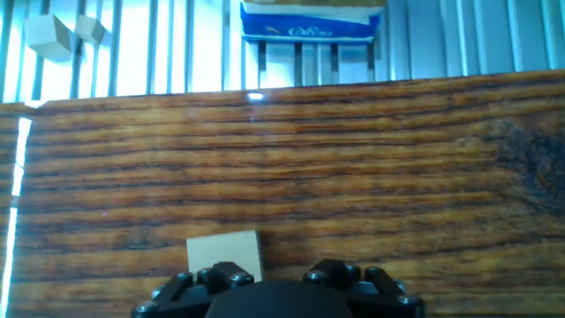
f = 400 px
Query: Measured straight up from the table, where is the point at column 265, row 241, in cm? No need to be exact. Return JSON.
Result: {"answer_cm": 0}
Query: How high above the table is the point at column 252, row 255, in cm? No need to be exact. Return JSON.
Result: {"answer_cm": 6}
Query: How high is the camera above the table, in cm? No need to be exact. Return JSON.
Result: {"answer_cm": 41}
